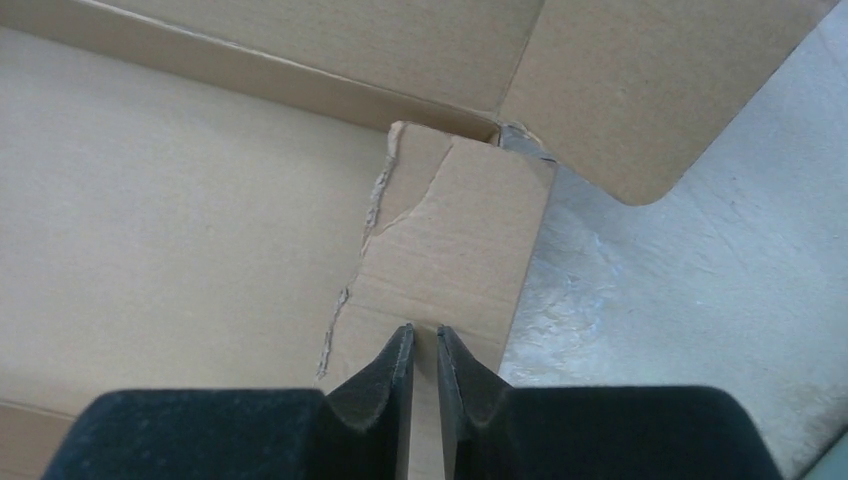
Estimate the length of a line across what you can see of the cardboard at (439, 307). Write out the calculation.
Real size ~ 5.6 cm
Edges: (351, 282), (509, 328)
Size in the image = sqrt((509 - 351)**2 + (328 - 282)**2) = 165 px
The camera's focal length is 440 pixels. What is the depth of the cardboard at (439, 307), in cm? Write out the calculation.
Distance = focal length * real size / size in the image = 440 * 5.6 / 165 = 14.9 cm
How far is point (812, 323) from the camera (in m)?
0.214
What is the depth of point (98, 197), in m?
0.205
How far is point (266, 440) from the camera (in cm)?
3.2
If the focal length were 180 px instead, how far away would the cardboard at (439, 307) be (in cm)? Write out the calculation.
Distance = focal length * real size / size in the image = 180 * 5.6 / 165 = 6.1 cm
